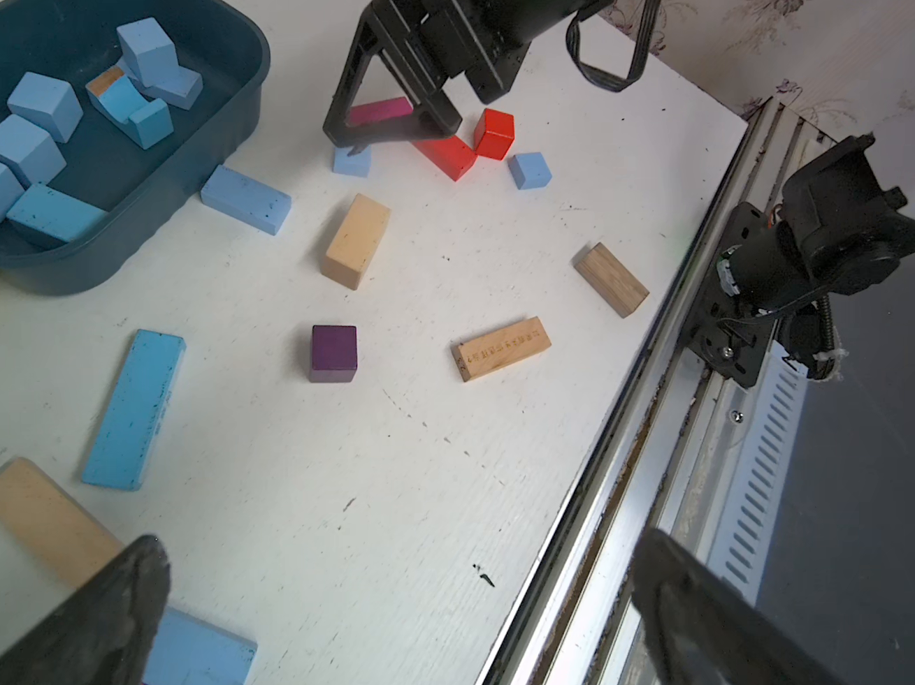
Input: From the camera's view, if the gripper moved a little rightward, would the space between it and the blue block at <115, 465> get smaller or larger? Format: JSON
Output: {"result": "larger"}
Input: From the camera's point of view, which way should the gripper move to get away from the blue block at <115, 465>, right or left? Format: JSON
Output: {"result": "right"}
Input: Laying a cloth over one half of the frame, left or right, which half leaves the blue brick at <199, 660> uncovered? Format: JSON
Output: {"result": "right"}
